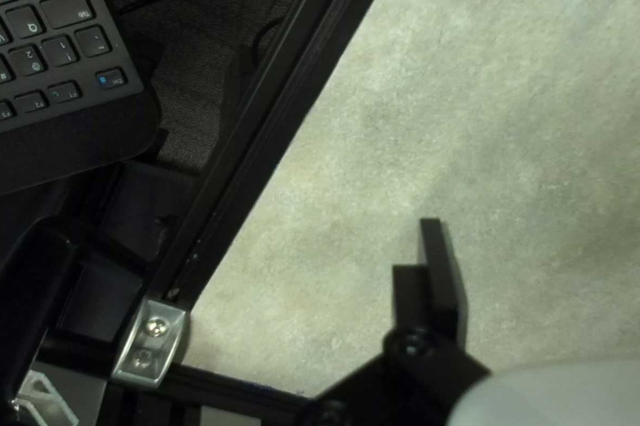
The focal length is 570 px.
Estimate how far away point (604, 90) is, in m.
0.222
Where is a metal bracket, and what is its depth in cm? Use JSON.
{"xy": [148, 346], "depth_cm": 23.9}
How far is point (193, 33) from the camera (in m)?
1.020
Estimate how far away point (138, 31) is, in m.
0.990
